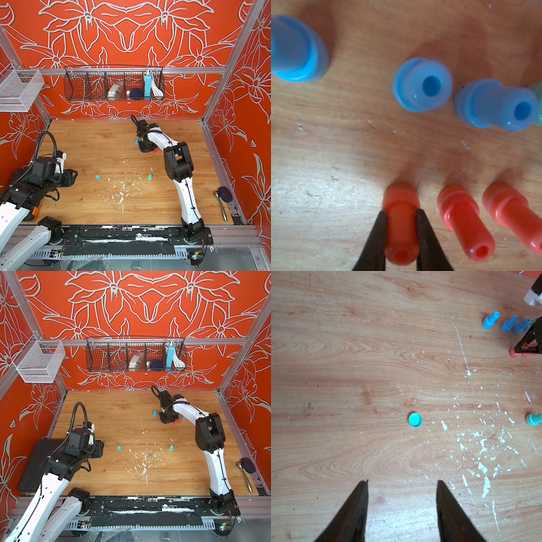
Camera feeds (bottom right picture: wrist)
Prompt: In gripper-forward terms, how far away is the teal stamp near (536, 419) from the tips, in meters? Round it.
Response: 0.23 meters

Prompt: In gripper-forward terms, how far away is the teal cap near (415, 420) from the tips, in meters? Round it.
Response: 0.19 meters

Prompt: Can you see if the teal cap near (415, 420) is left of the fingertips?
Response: no

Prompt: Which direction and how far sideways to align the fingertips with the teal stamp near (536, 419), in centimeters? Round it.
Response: 31 centimeters right

